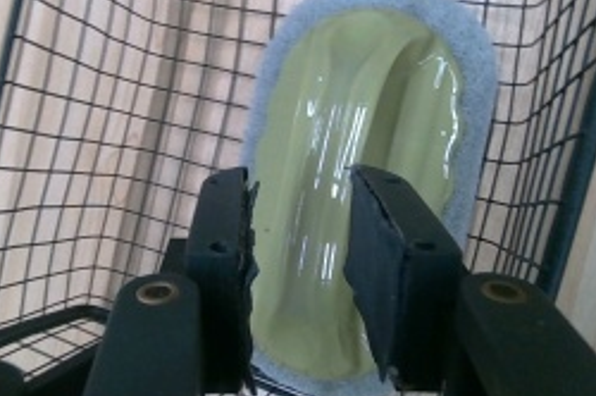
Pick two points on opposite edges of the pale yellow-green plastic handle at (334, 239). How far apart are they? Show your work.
Real size ≈ 11.4 cm
Edges: (298, 373), (397, 12)
Apparent size = sqrt((397 - 298)^2 + (373 - 12)^2) = 374 px
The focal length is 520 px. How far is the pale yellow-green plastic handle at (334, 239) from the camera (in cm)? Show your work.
Depth = focal length * real size / apparent size = 520 * 11.4 / 374 = 15.9 cm
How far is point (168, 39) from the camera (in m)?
0.218
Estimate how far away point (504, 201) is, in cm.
17.4
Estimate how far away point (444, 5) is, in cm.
15.9
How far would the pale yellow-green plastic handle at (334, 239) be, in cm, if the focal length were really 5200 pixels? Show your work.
Depth = focal length * real size / apparent size = 5200 * 11.4 / 374 = 158.5 cm
